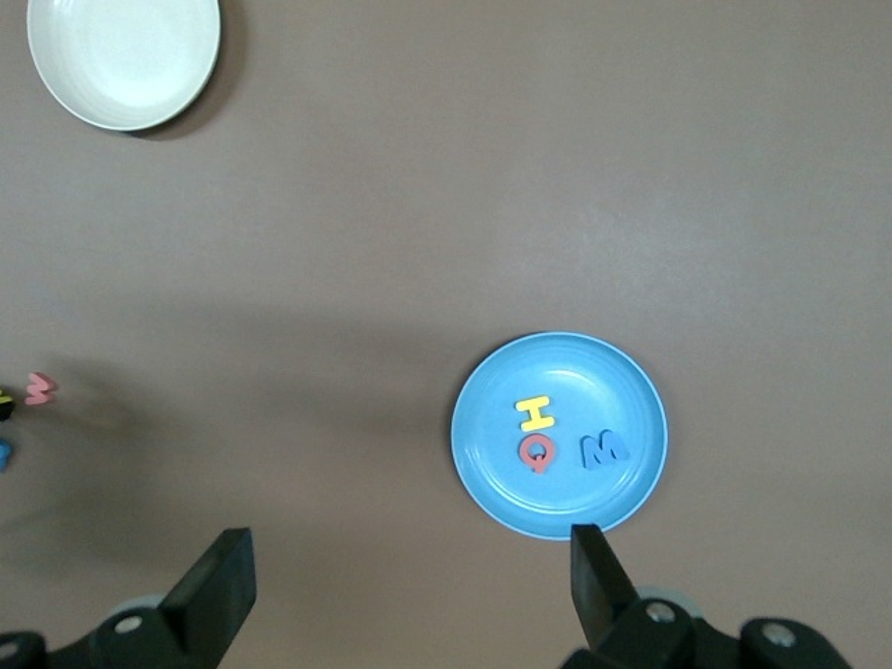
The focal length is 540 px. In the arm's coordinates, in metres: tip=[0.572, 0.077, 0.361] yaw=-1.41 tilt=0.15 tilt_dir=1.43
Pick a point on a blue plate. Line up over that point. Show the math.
Blue plate: pixel (562, 435)
Spot straight below the gripper: (486, 373)
Offset right in the picture ≈ 0.071 m
Offset up in the picture ≈ -0.061 m
Picture right, in the arm's axes = (cos(yaw), sin(yaw)) = (cos(-1.41), sin(-1.41)) = (0.160, -0.987)
Picture up, in the arm's axes = (-sin(yaw), cos(yaw)) = (0.987, 0.160)
Move = offset right · picture right + offset up · picture up = 0.071 · (0.160, -0.987) + (-0.061) · (0.987, 0.160) = (-0.049, -0.080) m
Target = tip + move = (0.572, 0.077) + (-0.049, -0.080) = (0.523, -0.003) m
Length of the move = √((-0.049)² + (-0.080)²) = 0.094 m
Lined up before the move (within 0.02 m)? 0.094 ≥ 0.02, so no
